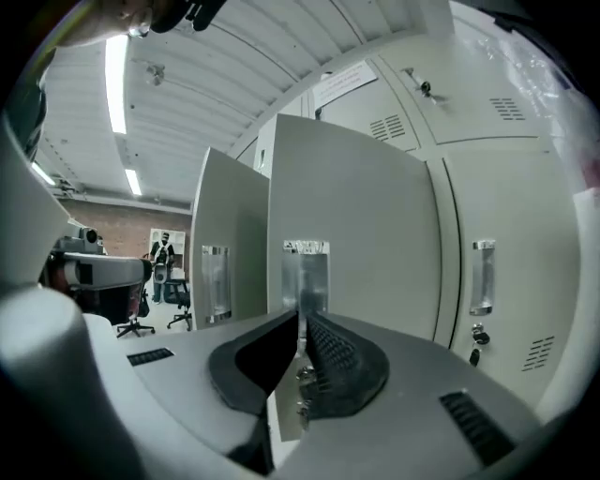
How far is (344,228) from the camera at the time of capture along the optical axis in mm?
131

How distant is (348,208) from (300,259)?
68 mm

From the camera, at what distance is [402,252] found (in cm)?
14.5

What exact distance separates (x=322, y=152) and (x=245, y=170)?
0.154 meters

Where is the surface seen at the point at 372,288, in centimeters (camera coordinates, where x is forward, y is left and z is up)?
(13.3, -7.4, -5.0)

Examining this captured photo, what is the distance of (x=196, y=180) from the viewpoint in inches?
102.18

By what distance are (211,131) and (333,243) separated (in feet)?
7.801

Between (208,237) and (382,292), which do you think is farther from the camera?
(208,237)

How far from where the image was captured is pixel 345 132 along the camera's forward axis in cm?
13.8

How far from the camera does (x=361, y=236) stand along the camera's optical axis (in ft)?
0.439

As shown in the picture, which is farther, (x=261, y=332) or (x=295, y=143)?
(x=295, y=143)

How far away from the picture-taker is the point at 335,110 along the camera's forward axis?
0.311 m

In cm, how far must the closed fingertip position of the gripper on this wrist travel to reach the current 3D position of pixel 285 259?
3.9

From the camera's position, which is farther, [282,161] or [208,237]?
[208,237]

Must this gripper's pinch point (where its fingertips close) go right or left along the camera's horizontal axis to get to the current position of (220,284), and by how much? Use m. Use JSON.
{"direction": "left", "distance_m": 0.108}

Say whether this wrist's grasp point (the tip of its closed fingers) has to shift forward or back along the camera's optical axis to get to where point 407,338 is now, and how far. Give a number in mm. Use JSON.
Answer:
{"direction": "back", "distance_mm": 53}

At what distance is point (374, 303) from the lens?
0.433ft

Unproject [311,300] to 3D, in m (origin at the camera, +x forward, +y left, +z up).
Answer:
(0.119, -0.009, -0.053)

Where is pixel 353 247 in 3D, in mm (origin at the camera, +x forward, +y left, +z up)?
(132, -51, -8)

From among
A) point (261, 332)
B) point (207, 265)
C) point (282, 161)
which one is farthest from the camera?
point (207, 265)

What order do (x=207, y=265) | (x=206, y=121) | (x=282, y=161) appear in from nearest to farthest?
1. (x=282, y=161)
2. (x=207, y=265)
3. (x=206, y=121)

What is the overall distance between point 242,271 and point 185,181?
369.4 cm

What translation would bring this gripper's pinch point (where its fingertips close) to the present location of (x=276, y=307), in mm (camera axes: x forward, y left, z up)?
(8, 14, -5)

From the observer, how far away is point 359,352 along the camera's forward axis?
4.9 cm

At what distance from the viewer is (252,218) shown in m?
0.237

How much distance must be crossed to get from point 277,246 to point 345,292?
7.8 cm

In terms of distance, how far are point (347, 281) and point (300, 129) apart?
164 mm
